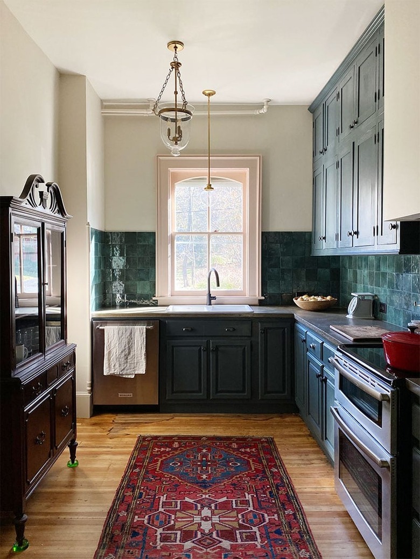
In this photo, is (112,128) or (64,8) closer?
(64,8)

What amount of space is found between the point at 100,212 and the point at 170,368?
164 cm

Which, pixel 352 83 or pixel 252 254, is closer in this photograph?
pixel 352 83

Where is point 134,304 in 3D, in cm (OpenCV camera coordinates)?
(-76, 25, 420)

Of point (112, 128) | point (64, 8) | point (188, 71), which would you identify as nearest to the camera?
point (64, 8)

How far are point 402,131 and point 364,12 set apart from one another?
3.41 ft

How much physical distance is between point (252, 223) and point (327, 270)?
89 centimetres

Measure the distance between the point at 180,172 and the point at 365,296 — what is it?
2191 millimetres

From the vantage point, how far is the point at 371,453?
179 centimetres

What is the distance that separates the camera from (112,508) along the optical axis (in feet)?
7.57

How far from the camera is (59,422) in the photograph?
254 cm

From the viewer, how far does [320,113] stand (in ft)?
12.7

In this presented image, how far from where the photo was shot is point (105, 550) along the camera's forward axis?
6.47ft

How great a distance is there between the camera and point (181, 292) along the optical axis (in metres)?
4.27

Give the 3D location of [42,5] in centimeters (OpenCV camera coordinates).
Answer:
(-102, -167, 254)

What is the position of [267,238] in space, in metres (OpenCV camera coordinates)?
(0.58, -0.41, 4.22)

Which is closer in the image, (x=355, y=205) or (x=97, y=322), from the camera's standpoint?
(x=355, y=205)

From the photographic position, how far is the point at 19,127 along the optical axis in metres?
2.77

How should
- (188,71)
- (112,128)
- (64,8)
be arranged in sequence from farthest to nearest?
(112,128)
(188,71)
(64,8)

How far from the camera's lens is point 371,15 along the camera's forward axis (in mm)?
2590

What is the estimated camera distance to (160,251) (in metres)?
4.20

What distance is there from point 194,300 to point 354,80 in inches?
93.2

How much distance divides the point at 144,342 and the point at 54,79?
2287 mm
